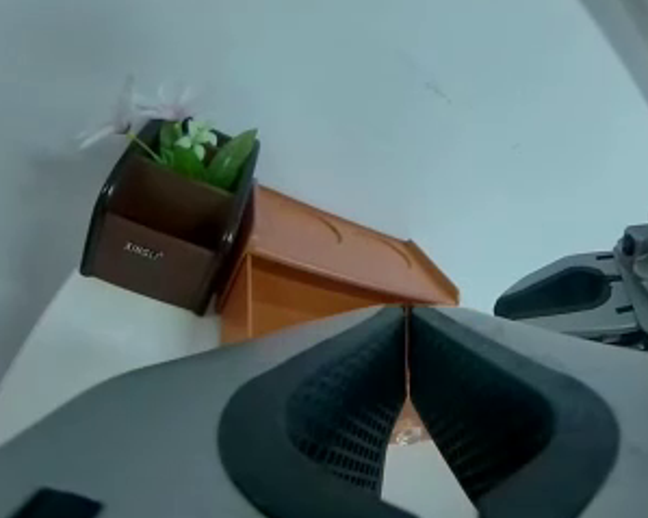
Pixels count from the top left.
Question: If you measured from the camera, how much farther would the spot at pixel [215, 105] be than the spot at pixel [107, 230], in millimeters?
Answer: approximately 106 millimeters

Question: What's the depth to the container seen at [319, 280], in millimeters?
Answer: approximately 337 millimeters

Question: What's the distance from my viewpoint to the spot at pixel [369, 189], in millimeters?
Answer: approximately 456 millimeters

